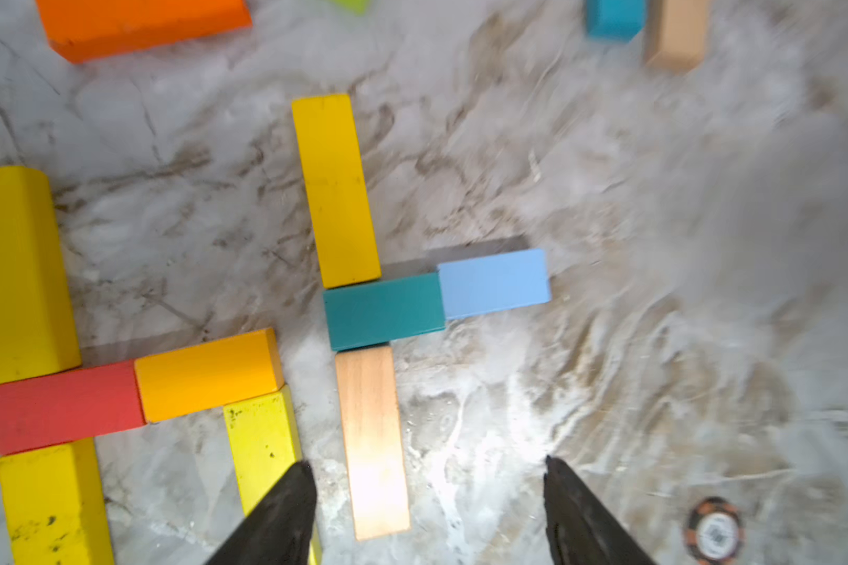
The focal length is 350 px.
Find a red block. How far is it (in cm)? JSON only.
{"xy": [65, 408], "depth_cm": 16.0}
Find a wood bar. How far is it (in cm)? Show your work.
Pixel: (373, 440)
Edge pixels: (344, 446), (402, 440)
Size in pixels = sqrt((402 - 344)^2 + (446 - 440)^2) = 58 px
Actual size ≈ 2.9 cm
Distance = focal length * actual size / size in pixels = 350 * 2.9 / 58 = 17.5 cm
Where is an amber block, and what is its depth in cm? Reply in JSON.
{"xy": [210, 375], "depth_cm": 16.9}
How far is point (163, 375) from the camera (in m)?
0.166
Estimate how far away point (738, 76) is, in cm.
23.3
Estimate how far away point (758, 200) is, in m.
0.233
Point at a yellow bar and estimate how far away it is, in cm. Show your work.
Pixel: (335, 190)
Edge pixels: (307, 195), (365, 185)
Size in pixels = sqrt((365 - 307)^2 + (195 - 185)^2) = 59 px
Actual size ≈ 2.9 cm
Distance = focal length * actual size / size in pixels = 350 * 2.9 / 59 = 17.2 cm
